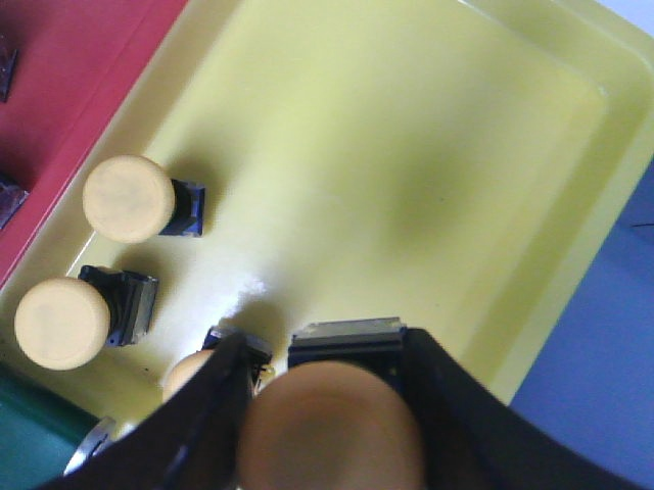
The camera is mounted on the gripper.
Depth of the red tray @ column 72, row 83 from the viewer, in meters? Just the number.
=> 0.292
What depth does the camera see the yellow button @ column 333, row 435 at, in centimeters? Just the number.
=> 9.0
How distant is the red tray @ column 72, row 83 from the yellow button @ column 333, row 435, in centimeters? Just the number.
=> 28.0
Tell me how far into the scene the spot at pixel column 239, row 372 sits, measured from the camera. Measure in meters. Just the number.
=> 0.097
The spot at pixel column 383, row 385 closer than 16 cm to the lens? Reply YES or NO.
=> YES
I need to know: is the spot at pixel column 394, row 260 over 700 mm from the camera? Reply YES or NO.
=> NO
